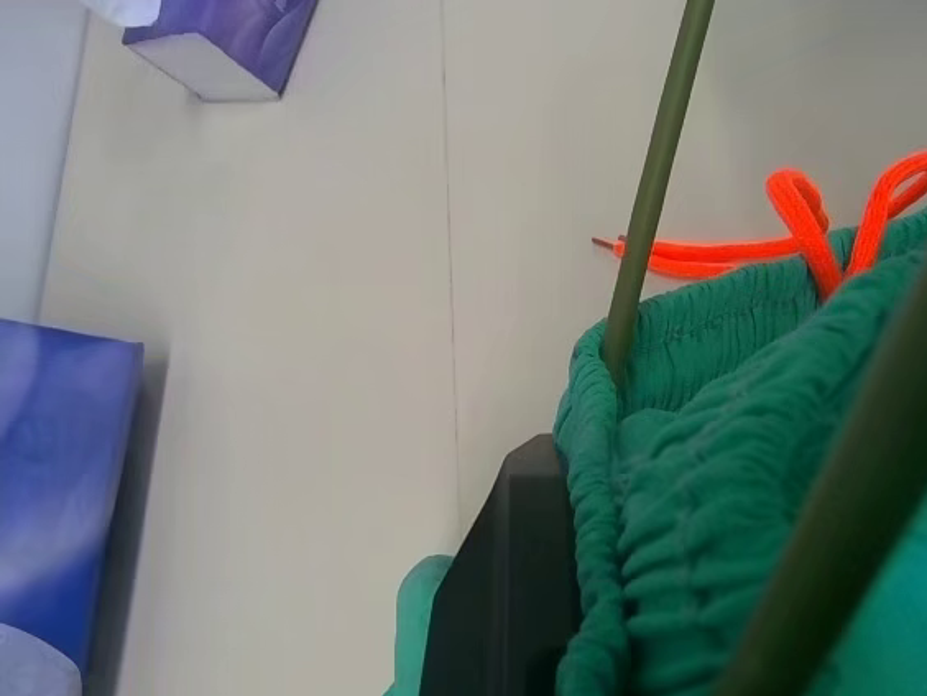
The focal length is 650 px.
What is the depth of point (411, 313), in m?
0.305
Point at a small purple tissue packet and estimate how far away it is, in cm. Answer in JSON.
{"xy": [232, 50], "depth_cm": 35.9}
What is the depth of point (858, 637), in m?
0.133
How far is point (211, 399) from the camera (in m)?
0.360
